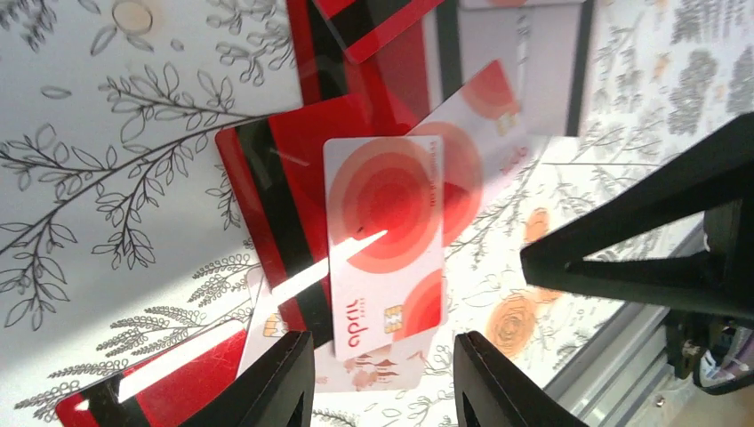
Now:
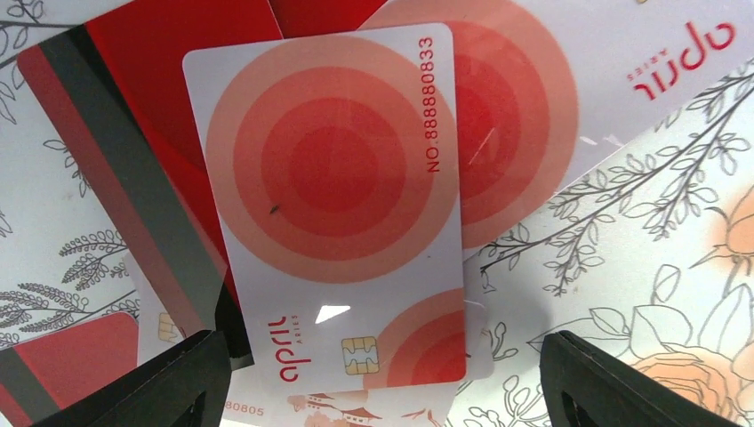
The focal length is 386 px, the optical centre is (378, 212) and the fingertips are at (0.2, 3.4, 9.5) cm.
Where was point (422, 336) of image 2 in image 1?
[423, 300]
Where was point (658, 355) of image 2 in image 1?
[509, 296]
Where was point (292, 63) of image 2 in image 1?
[377, 149]
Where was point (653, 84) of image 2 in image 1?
[505, 169]
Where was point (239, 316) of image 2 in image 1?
[330, 305]
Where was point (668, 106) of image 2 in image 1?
[508, 178]
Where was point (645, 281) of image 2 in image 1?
[504, 258]
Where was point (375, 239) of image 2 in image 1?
[406, 244]
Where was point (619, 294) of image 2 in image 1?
[495, 266]
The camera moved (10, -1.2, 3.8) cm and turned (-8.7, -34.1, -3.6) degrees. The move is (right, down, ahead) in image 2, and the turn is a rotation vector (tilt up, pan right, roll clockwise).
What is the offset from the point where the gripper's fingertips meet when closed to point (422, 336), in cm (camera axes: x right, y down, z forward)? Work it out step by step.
In image 1: (423, 300)
Lens distortion: small
Without the rotation = (423, 300) rotated by (8.7, 34.1, 3.6) degrees = (699, 267)
Disparity in x = 699 − 422 = 277 px
Pixels from centre = 699 − 378 = 321 px
Depth = (focal length × move right − pixels from centre × move ahead) / disparity = (386 × 10 − 321 × 3.8) / 277 = (3860 − 1219.8) / 277 = 2640.2 / 277 = 9.5 cm
Right of the camera = (x − centre x) × depth / focal length = (422 − 378) × 9.5 / 386 = 1.1 cm
Down from the camera = (y − centre y) × depth / focal length = (336 − 212) × 9.5 / 386 = 3.1 cm
From the fingertips = (right, down, depth) − fingertips = (1.1, 3.1, 9.5) − (0.2, 3.4, 9.5) = (0.9, -0.3, 0.0) cm
Between the fingers? yes
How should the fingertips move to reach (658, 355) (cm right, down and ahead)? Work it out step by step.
In image 1: (509, 296)
Lens distortion: small
Without the rotation = (509, 296) rotated by (8.7, 34.1, 3.6) degrees = (866, 285)
Disparity in x = 866 − 658 = 208 px
Pixels from centre = 866 − 378 = 488 px
Depth = (focal length × move right − pixels from centre × move ahead) / disparity = (386 × 10 − 488 × 3.8) / 208 = (3860 − 1854.4) / 208 = 2005.6 / 208 = 9.6 cm
Right of the camera = (x − centre x) × depth / focal length = (658 − 378) × 9.6 / 386 = 7.0 cm
Down from the camera = (y − centre y) × depth / focal length = (355 − 212) × 9.6 / 386 = 3.6 cm
From the fingertips = (right, down, depth) − fingertips = (7.0, 3.6, 9.6) − (0.2, 3.4, 9.5) = (6.8, 0.2, 0.1) cm
Between the fingers? no
